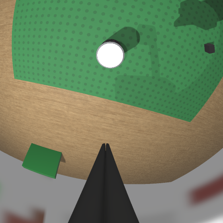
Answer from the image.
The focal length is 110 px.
camera depth of the block at <209, 48>: 27.3 centimeters
camera-nearest of the surface at <133, 46> and the can at <110, 53>: the can at <110, 53>
farther item, the surface at <152, 63> vs the surface at <164, 137>: the surface at <164, 137>
the surface at <80, 122> distance from viewpoint: 166.0 centimeters
far object the surface at <130, 61> vs the surface at <216, 116>: the surface at <216, 116>
the surface at <67, 122> distance from lens: 167.6 centimeters
distance from the block at <209, 48> to the can at <110, 53>: 39.3 centimeters
the surface at <67, 122> to the surface at <216, 116> straight line: 273.3 centimeters
